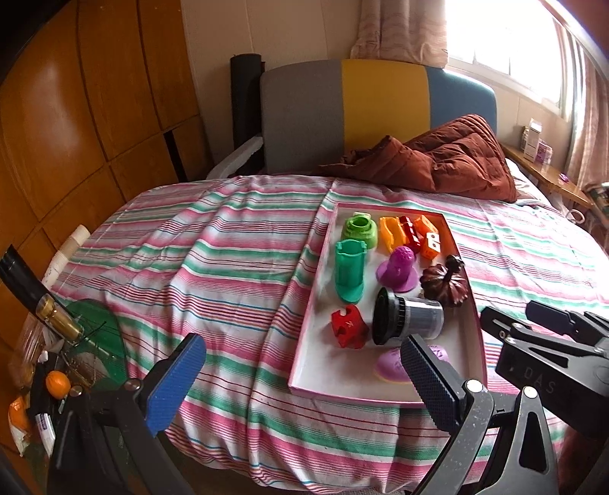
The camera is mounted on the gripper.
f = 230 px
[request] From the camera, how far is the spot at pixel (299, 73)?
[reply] roughly 782 mm
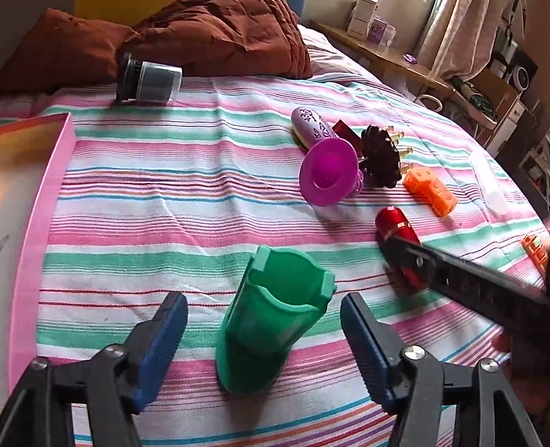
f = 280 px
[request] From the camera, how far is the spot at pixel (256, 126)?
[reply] roughly 280 mm
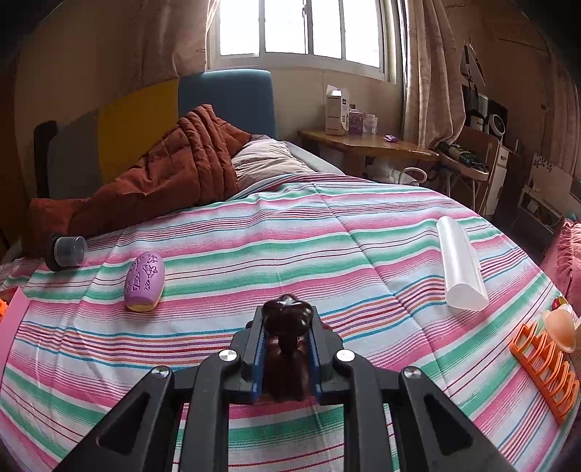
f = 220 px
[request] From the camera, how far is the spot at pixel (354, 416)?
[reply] roughly 49 mm
